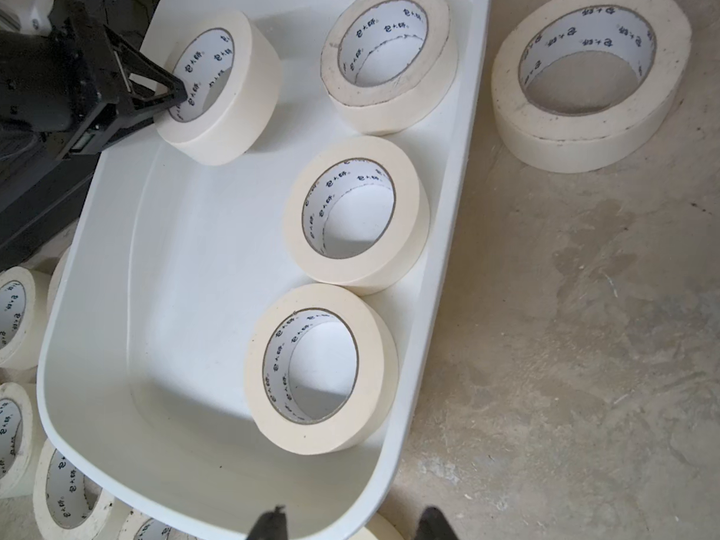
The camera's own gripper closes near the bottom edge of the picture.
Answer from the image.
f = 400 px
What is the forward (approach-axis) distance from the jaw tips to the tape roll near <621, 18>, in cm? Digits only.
26.4
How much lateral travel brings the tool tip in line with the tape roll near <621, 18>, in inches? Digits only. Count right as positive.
7.3
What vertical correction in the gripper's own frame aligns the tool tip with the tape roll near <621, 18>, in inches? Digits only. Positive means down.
-5.2
